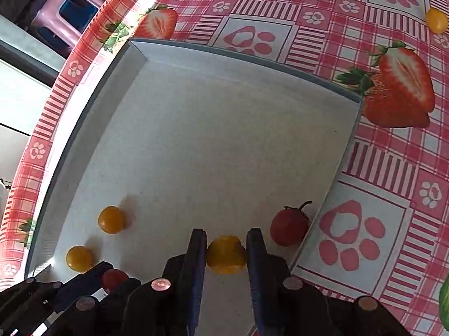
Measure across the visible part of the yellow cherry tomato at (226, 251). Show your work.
Physical span ≈ 2.0 cm
Endpoints: (226, 235), (226, 274)
Span in the image = 274 - 235 = 39 px
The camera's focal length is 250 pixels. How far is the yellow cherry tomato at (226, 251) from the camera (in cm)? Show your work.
Depth = focal length × physical span / span in the image = 250 × 2.0 / 39 = 12.8 cm
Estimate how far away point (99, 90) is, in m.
0.198
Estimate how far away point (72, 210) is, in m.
0.217
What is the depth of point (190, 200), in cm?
17.7
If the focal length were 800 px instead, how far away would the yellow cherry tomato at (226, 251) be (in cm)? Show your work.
Depth = focal length × physical span / span in the image = 800 × 2.0 / 39 = 41.0 cm
